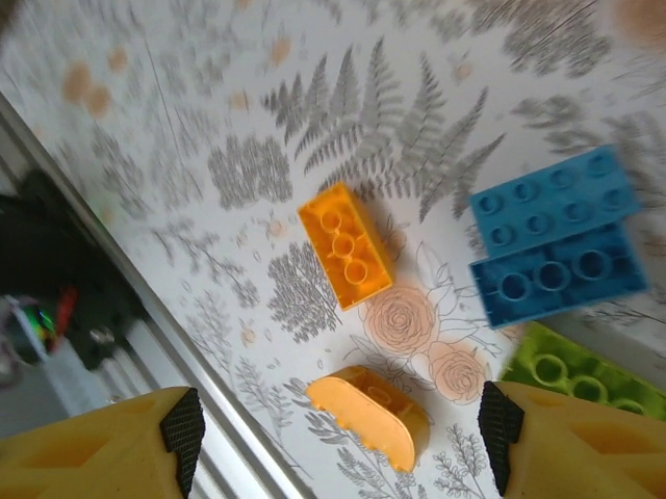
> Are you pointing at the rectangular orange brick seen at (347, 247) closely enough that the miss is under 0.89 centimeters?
no
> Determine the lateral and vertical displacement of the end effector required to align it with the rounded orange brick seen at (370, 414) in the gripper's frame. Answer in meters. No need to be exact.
right: 0.02 meters, down: 0.08 meters
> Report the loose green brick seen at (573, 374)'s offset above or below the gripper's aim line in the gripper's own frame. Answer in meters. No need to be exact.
down: 0.05 meters
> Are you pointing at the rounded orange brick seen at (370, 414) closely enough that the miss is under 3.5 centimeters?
no
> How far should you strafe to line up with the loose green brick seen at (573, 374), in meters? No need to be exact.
right: 0.10 meters
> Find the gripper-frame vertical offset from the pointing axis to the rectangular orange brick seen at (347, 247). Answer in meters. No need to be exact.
down: 0.02 meters
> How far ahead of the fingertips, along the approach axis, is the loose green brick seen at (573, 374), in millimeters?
around 63 millimeters
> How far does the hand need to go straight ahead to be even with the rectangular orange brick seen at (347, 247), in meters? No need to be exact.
around 0.13 meters
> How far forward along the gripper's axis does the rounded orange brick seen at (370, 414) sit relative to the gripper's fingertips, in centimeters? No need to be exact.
around 7 centimeters
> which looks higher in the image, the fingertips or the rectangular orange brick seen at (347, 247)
the rectangular orange brick seen at (347, 247)
